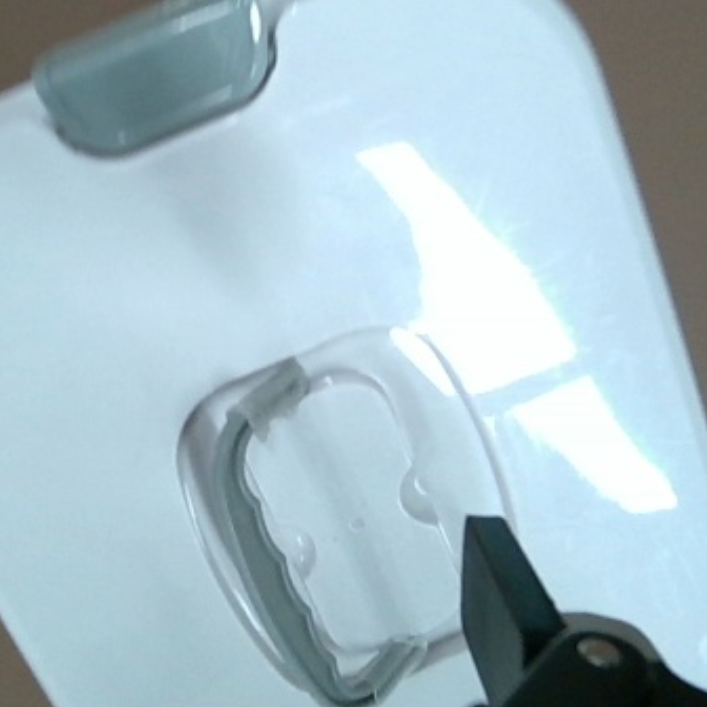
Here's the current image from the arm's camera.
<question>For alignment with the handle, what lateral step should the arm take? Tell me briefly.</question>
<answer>0.7 cm right to line up with the handle.</answer>
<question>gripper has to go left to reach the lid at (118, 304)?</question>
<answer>Yes</answer>
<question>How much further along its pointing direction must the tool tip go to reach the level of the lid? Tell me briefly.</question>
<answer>That'd be 8.5 cm.</answer>
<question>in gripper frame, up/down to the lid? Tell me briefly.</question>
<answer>Jog 3.9 cm up.</answer>
